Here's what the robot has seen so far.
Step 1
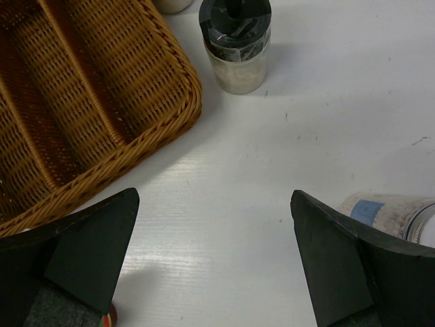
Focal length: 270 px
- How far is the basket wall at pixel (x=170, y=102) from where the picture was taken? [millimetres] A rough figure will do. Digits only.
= 325
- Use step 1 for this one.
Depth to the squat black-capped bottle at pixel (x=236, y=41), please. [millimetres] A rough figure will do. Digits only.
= 220
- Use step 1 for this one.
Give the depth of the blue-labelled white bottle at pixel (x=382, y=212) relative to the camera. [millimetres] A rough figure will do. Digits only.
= 206
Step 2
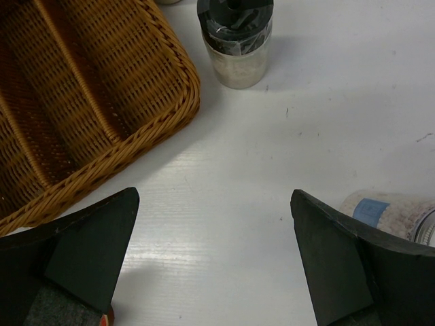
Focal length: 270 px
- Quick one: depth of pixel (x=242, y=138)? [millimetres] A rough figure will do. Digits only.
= 312
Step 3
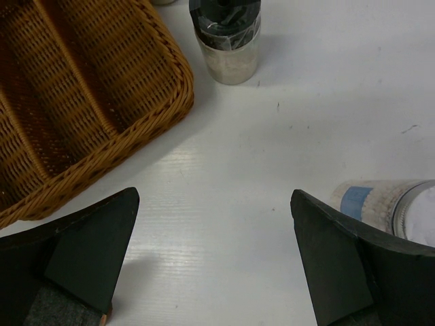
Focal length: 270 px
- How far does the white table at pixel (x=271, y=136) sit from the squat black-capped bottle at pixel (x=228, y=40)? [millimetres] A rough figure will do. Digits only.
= 128
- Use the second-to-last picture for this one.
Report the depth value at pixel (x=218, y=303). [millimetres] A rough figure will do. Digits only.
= 303
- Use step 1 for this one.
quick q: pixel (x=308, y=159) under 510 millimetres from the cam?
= yes
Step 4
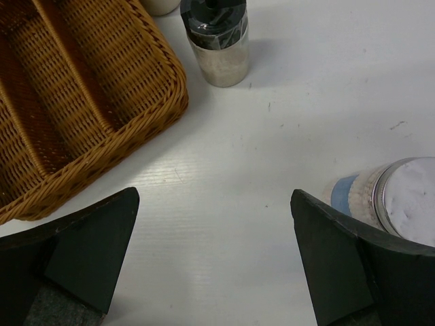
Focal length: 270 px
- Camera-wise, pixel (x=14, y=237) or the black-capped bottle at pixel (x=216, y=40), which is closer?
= pixel (x=14, y=237)
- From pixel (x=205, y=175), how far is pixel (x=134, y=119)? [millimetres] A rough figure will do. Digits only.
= 106
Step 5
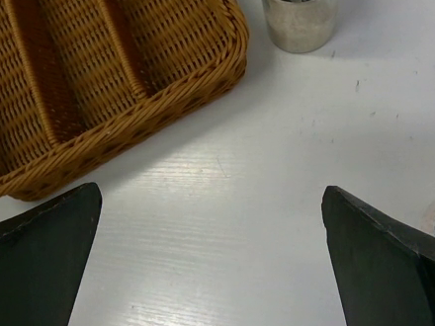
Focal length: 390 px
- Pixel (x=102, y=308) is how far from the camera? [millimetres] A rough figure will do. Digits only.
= 362
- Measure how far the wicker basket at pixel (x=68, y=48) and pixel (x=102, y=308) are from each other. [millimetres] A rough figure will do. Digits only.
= 263
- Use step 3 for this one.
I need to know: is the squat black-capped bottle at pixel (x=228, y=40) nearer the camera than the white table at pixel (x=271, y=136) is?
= yes
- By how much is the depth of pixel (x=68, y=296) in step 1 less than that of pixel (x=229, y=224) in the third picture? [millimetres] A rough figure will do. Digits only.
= 231
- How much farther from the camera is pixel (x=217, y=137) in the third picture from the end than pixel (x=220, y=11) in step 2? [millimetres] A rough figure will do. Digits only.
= 117
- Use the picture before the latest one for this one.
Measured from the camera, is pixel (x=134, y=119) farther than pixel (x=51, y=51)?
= no
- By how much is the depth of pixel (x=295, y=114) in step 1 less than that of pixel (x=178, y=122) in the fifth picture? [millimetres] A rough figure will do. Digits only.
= 57
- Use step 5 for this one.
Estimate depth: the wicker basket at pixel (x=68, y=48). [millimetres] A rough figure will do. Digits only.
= 406
